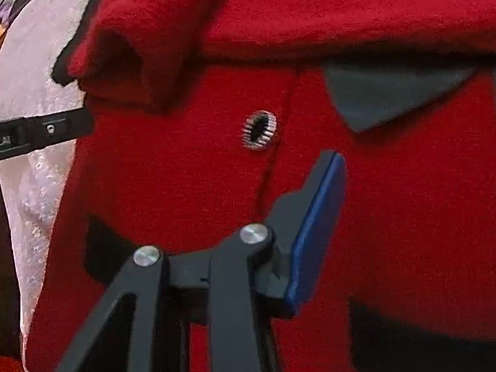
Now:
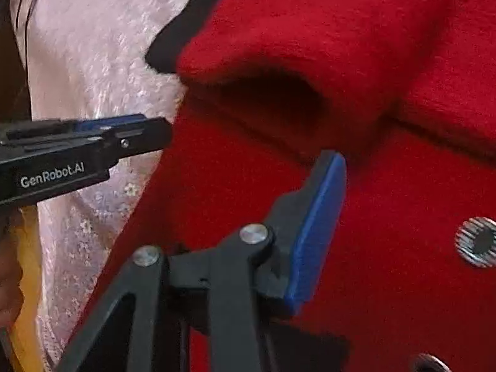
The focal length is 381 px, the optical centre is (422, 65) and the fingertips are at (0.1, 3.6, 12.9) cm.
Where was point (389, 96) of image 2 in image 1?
[187, 40]
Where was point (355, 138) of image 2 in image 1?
[167, 79]
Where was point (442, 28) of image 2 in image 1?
out of view
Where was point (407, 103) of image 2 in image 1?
[203, 41]
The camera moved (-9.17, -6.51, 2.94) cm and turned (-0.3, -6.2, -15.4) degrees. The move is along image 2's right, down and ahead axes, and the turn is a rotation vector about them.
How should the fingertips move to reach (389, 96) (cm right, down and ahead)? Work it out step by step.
Match in image 1: (187, 40)
Lens distortion: too large to triangulate
Estimated depth ≈ 17.9 cm
Right of the camera = (x − centre x) × depth / focal length = (389 − 422) × 17.9 / 381 = -1.6 cm
Down from the camera = (y − centre y) × depth / focal length = (96 − 65) × 17.9 / 381 = 1.5 cm
Offset = (right, down, depth) − fingertips = (-1.6, 1.5, 17.9) − (0.1, 3.6, 12.9) = (-1.7, -2.1, 5.0) cm
Between the fingers? no
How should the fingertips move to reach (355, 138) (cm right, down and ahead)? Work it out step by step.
Match in image 1: (167, 79)
Lens distortion: too large to triangulate
Estimated depth ≈ 18.3 cm
Right of the camera = (x − centre x) × depth / focal length = (355 − 422) × 18.3 / 381 = -3.2 cm
Down from the camera = (y − centre y) × depth / focal length = (138 − 65) × 18.3 / 381 = 3.5 cm
Offset = (right, down, depth) − fingertips = (-3.2, 3.5, 18.3) − (0.1, 3.6, 12.9) = (-3.3, -0.1, 5.4) cm
Between the fingers? no
